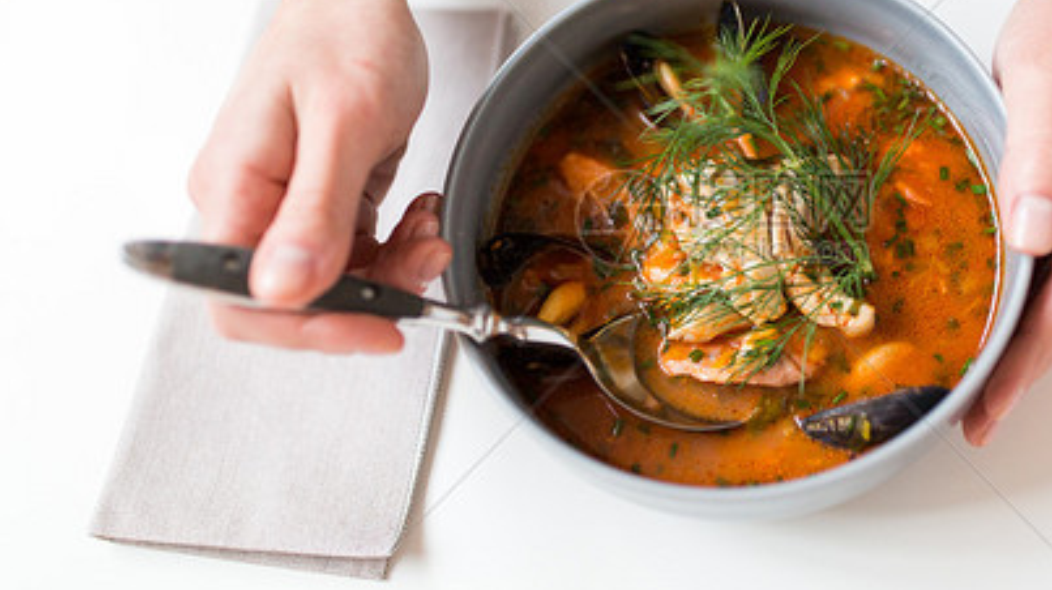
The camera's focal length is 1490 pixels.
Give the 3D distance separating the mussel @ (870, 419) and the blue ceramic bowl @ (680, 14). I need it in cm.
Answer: 14.7 centimetres
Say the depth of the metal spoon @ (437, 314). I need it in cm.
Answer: 43.1 centimetres
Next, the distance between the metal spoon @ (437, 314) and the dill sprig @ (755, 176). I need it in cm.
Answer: 11.0 centimetres
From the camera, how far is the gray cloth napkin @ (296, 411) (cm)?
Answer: 49.8 centimetres
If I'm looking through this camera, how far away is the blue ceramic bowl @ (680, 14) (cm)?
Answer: 49.1 centimetres
